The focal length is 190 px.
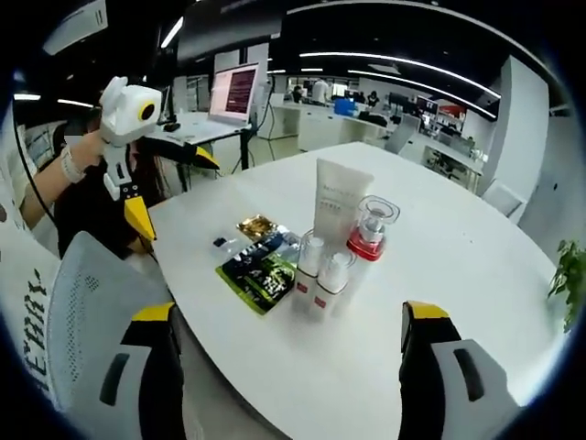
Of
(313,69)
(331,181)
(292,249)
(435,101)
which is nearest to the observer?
(331,181)

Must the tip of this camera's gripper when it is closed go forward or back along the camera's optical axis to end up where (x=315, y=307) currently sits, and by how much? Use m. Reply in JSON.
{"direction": "forward", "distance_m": 0.093}

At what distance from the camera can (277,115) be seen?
131.56 inches

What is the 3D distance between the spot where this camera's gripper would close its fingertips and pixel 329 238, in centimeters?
10.4

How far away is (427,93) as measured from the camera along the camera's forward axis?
319.9 centimetres

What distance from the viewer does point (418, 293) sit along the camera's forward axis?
0.263 m

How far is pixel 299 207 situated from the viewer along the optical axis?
1.493ft

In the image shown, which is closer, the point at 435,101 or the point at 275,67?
the point at 435,101

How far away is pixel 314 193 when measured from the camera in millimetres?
513

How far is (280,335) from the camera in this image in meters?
0.218

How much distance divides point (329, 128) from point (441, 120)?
10.566 feet

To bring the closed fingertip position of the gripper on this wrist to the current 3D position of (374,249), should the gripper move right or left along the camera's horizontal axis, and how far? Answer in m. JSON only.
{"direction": "right", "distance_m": 0.070}

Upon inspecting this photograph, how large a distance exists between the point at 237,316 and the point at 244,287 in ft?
0.162

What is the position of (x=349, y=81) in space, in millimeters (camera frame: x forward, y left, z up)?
(4271, -1673, 3954)

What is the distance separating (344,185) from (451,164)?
145.03 inches

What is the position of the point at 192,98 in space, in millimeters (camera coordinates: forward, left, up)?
(3698, 2448, 3057)

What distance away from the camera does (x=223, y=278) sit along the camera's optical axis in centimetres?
28.4

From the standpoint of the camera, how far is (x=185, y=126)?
68.6 cm

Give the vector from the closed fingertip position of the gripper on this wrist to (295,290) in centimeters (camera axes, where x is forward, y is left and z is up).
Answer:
(11.0, 0.5, -3.4)

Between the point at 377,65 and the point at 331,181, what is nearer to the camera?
the point at 331,181

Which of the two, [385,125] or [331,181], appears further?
[385,125]

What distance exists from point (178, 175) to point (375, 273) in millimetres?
1784

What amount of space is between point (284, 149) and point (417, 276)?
3.152 metres

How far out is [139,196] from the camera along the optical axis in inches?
6.03

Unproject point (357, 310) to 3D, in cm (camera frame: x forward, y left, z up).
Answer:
(24.8, -9.8, -13.1)

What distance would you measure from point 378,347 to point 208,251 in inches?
12.51

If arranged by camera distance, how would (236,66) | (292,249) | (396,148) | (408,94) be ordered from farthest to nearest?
(408,94) → (396,148) → (236,66) → (292,249)
